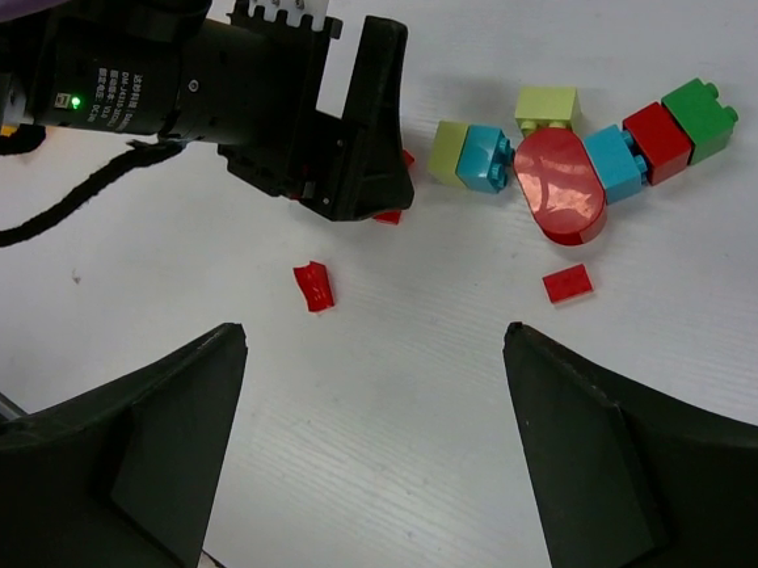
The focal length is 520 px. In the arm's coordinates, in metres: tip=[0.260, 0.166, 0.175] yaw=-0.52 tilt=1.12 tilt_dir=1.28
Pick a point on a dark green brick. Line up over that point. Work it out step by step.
Dark green brick: at (707, 121)
Going straight down, the gripper lands at: (507, 354)
Offset right in the picture ~ 0.113 m
Offset up in the picture ~ 0.109 m
Picture right, in the arm's axes = (cos(yaw), sin(yaw)) = (cos(-0.52), sin(-0.52)) = (0.868, -0.497)
Picture up, in the arm's axes = (-sin(yaw), cos(yaw)) = (0.497, 0.868)
Move = offset right * picture right + offset up * picture up = 0.113 * (0.868, -0.497) + 0.109 * (0.497, 0.868) = (0.152, 0.038) m
Target = tip + move = (0.260, 0.166) + (0.152, 0.038) = (0.412, 0.204) m
Length of the move = sqrt(0.152**2 + 0.038**2) = 0.157 m
Lined up to begin with (within 0.02 m)? 0.157 >= 0.02, so no
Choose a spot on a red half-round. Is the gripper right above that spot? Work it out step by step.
Red half-round: at (564, 192)
Going straight down, the gripper lands at: (507, 354)
Offset right in the picture ~ 0.043 m
Offset up in the picture ~ 0.084 m
Picture right, in the arm's axes = (cos(yaw), sin(yaw)) = (cos(-0.52), sin(-0.52)) = (0.868, -0.497)
Picture up, in the arm's axes = (-sin(yaw), cos(yaw)) = (0.497, 0.868)
Move = offset right * picture right + offset up * picture up = 0.043 * (0.868, -0.497) + 0.084 * (0.497, 0.868) = (0.079, 0.052) m
Target = tip + move = (0.260, 0.166) + (0.079, 0.052) = (0.339, 0.218) m
Length of the move = sqrt(0.079**2 + 0.052**2) = 0.095 m
Lined up (within 0.02 m)? 0.095 >= 0.02, so no
